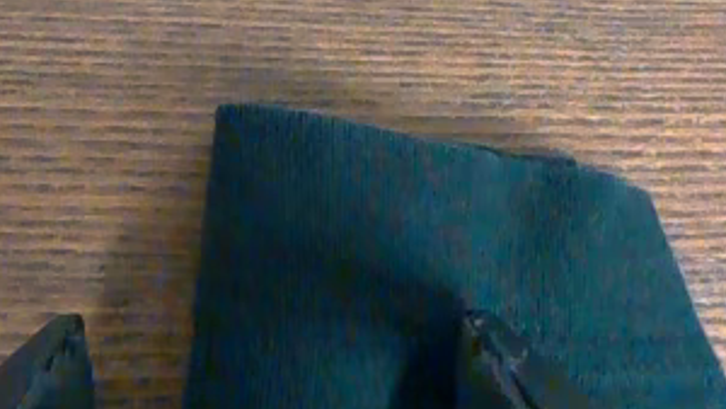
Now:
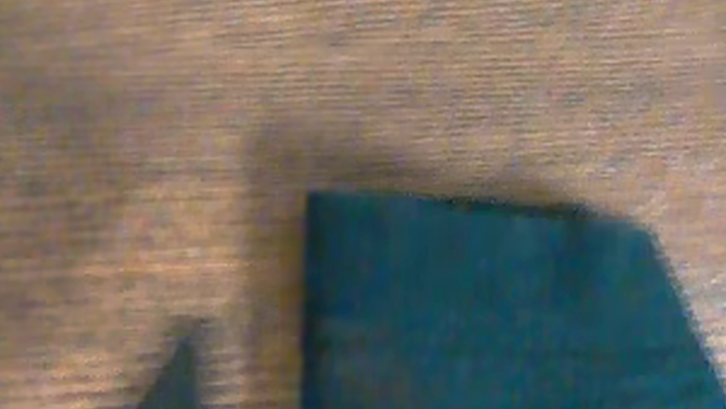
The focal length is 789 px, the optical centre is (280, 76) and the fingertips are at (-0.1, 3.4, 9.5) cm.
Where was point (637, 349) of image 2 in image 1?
[626, 334]
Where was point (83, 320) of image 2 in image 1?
out of view
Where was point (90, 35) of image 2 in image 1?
out of view
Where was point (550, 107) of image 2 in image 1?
[524, 37]
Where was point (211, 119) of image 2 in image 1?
[99, 13]
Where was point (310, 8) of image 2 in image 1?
out of view
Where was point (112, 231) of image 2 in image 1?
out of view
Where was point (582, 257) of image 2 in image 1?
[561, 210]
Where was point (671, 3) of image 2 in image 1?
out of view
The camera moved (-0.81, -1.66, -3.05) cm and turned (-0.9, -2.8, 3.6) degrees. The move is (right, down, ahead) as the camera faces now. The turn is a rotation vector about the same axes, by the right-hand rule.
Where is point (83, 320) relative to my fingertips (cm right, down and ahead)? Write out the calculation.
Same point in image 1: out of view, so can't triangulate
Estimated depth ≈ 13.2 cm
Right of the camera = (x - centre x) · depth / focal length = (83 - 280) · 13.2 / 789 = -3.3 cm
Down from the camera = (y - centre y) · depth / focal length = (320 - 76) · 13.2 / 789 = 4.1 cm
Offset = (right, down, depth) - fingertips = (-3.3, 4.1, 13.2) - (-0.1, 3.4, 9.5) = (-3.2, 0.7, 3.7) cm
If I closed now, would that point be between the fingertips? no
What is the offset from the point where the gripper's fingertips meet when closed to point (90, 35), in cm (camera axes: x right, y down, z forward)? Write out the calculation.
Same point in image 1: out of view, so can't triangulate
Estimated depth ≈ 14.4 cm
Right of the camera = (x - centre x) · depth / focal length = (90 - 280) · 14.4 / 789 = -3.5 cm
Down from the camera = (y - centre y) · depth / focal length = (35 - 76) · 14.4 / 789 = -0.7 cm
Offset = (right, down, depth) - fingertips = (-3.5, -0.7, 14.4) - (-0.1, 3.4, 9.5) = (-3.4, -4.1, 4.9) cm
If I closed now, would that point be between the fingertips? no
